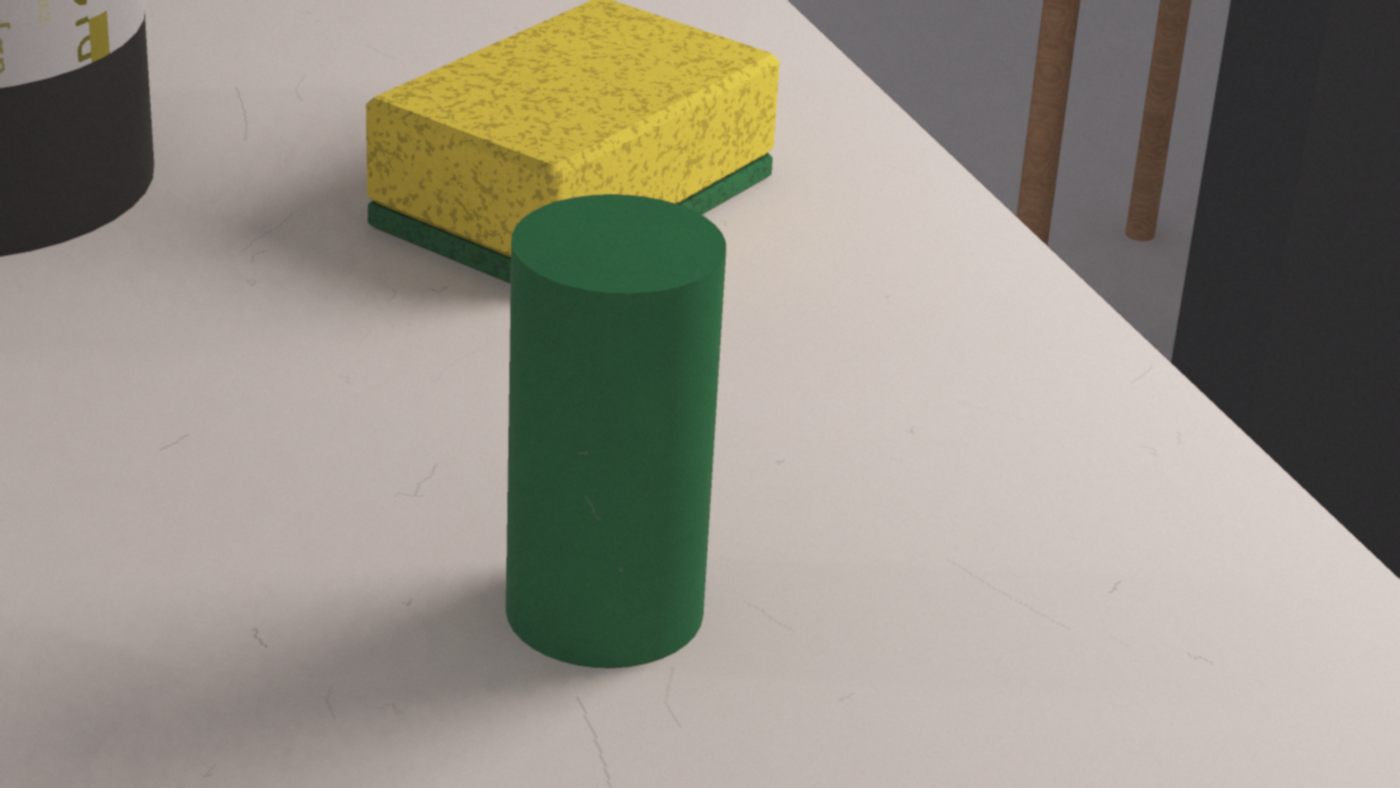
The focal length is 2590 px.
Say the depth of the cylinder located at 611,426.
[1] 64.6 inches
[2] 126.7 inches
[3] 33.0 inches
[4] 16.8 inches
4

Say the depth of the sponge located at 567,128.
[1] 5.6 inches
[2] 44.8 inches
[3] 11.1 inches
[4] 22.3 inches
4

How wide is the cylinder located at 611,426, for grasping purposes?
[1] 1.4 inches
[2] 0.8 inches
1

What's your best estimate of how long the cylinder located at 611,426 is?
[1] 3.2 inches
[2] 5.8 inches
1

